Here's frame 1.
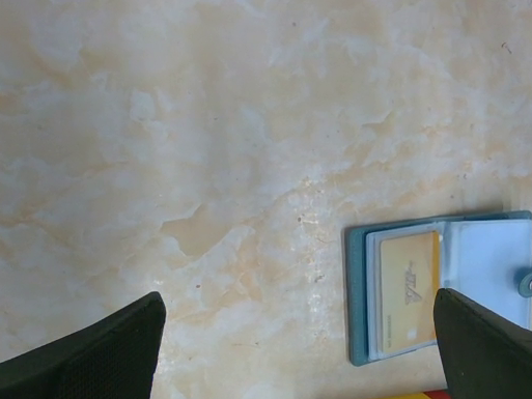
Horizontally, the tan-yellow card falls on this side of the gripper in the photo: right
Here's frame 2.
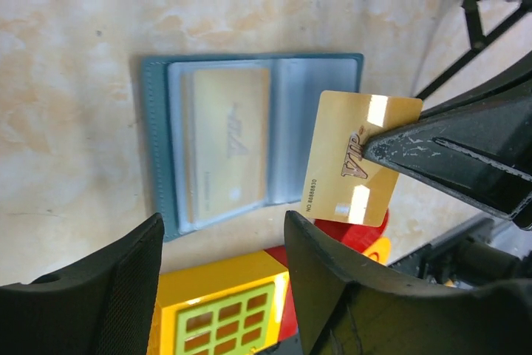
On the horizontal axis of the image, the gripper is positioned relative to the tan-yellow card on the left.
